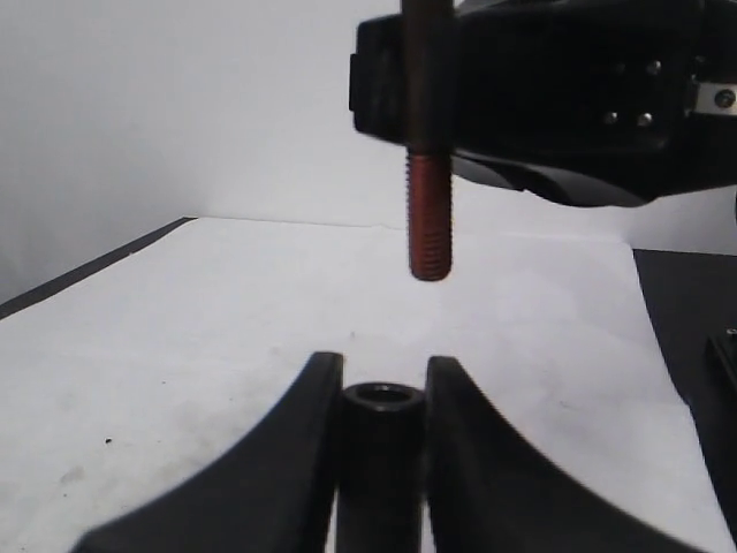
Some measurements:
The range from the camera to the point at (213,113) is 0.77 m.
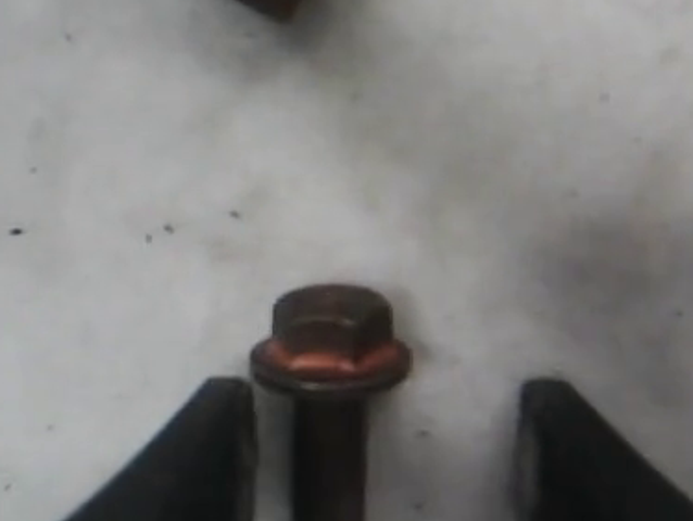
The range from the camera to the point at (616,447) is 0.10 m.
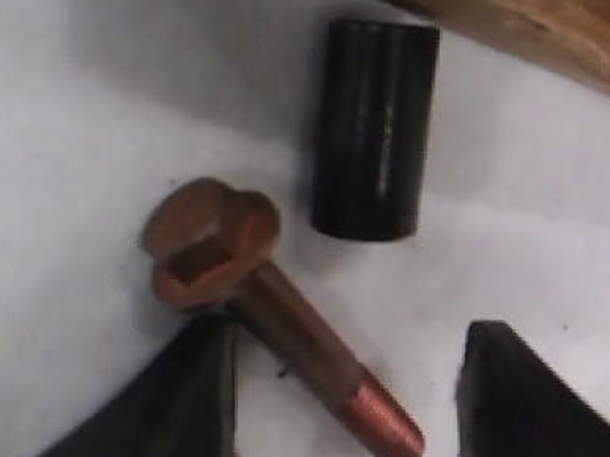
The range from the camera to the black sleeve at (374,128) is 0.11 m.
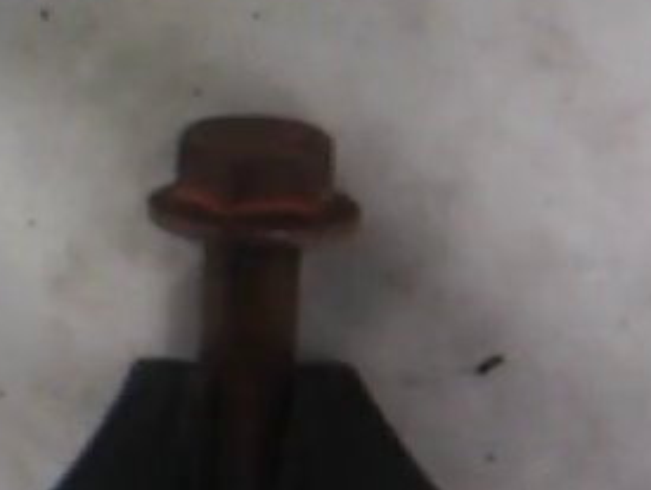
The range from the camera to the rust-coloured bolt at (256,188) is 0.11 m.
